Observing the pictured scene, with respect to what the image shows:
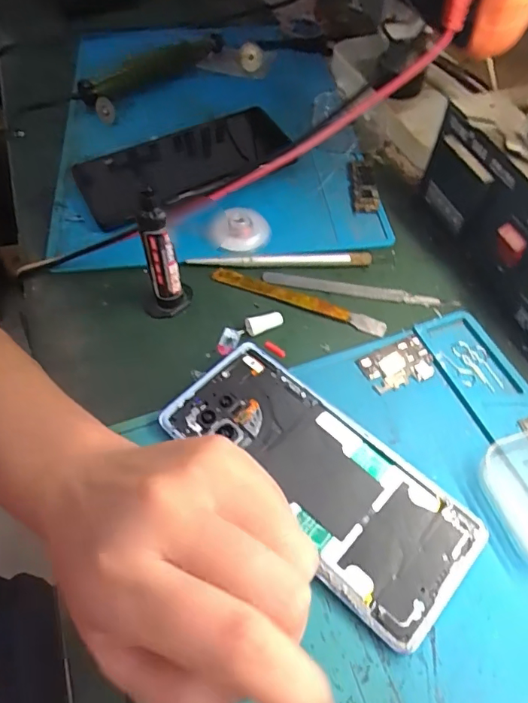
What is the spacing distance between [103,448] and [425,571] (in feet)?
0.51

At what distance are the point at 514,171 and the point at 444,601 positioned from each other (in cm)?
22.9

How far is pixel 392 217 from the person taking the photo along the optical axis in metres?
0.36

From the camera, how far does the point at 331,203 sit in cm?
37.8

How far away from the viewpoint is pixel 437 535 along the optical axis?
237 mm

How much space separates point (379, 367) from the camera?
0.30m

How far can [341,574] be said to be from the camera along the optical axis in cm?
22.8

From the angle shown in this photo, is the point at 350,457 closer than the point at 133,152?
Yes

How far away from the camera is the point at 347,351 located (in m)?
0.31

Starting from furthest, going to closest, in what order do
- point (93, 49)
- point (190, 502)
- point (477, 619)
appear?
point (93, 49)
point (477, 619)
point (190, 502)

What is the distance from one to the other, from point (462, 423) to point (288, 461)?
10.3 centimetres

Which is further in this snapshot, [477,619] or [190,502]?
[477,619]

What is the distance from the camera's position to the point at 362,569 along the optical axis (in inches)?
9.00

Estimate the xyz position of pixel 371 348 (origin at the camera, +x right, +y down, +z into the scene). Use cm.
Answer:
(6.6, -0.2, 30.7)

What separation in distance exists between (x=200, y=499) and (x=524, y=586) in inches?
6.69

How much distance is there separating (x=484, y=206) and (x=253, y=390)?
0.18m

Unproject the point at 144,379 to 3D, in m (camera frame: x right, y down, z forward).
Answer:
(-0.072, 0.017, 0.297)

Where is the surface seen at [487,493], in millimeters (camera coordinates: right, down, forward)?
(114, 73, 254)

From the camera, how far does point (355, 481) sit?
0.25 meters

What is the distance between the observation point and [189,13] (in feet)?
1.84

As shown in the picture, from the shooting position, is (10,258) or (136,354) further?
(10,258)

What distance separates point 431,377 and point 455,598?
121 mm

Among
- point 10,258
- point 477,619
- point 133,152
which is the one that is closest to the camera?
point 477,619
